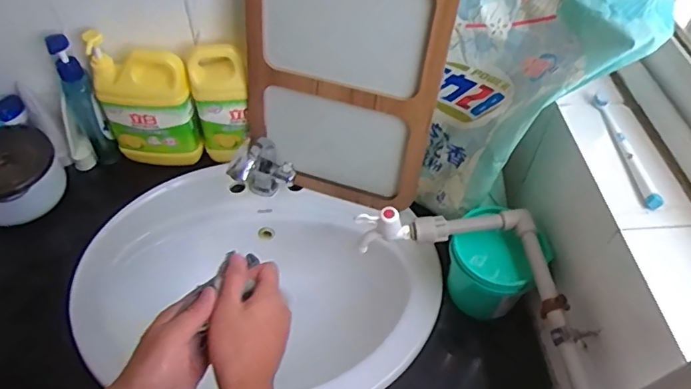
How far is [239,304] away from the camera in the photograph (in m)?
0.466

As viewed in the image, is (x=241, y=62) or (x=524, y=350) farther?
(x=241, y=62)

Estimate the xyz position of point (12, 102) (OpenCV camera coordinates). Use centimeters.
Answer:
(-57.5, -15.9, 88.5)

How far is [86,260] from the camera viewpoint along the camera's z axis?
0.816 m

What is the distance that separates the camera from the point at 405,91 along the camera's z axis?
73.6 cm

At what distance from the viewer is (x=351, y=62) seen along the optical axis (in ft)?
2.427

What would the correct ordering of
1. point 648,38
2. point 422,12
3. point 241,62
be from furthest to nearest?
point 241,62
point 422,12
point 648,38

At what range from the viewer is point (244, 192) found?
2.969 ft

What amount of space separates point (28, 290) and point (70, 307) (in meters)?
0.116

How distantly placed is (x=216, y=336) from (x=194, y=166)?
0.555 m

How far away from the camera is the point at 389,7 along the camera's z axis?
662mm

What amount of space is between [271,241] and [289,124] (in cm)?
20.6

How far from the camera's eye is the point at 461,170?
0.768 metres

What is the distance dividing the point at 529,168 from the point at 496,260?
5.89 inches

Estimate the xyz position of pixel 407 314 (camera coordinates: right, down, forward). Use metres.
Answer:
(0.092, 0.177, 0.755)

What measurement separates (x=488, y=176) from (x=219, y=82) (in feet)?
1.493

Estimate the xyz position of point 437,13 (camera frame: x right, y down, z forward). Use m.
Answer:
(0.115, -0.226, 0.642)

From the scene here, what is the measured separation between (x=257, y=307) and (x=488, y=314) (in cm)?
42.1

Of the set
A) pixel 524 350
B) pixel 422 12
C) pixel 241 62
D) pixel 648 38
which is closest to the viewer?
pixel 648 38

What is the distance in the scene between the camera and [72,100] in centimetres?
88.4

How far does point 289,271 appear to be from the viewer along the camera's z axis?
0.904 metres

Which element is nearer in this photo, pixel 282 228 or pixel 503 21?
pixel 503 21

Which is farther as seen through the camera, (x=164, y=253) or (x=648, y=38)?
(x=164, y=253)
